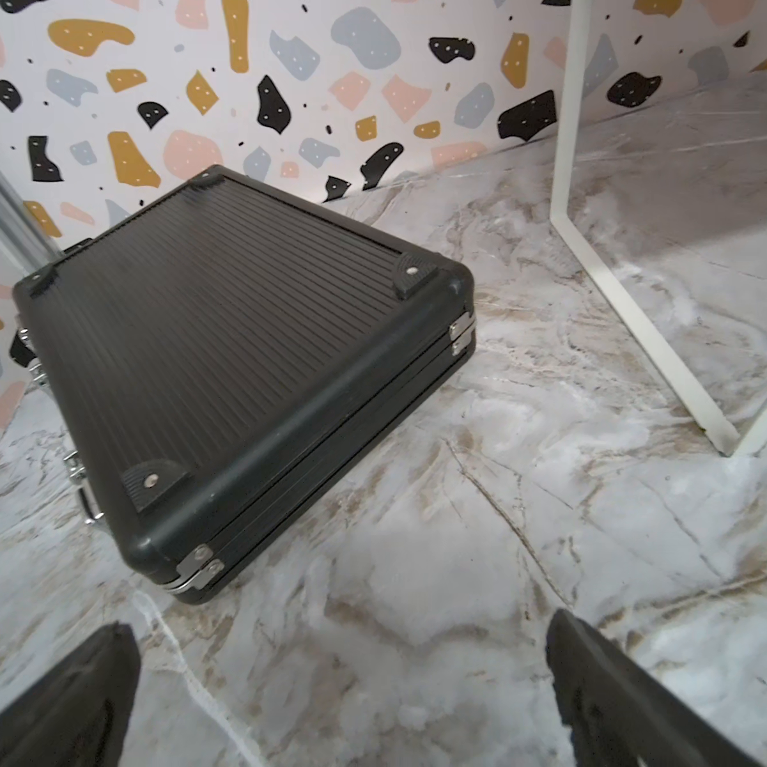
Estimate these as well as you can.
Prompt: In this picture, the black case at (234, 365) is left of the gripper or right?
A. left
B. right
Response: A

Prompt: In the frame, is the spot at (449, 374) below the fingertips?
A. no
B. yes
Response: A

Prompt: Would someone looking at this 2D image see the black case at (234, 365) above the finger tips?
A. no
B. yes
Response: B

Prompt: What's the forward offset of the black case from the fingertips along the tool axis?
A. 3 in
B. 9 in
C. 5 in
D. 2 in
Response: C

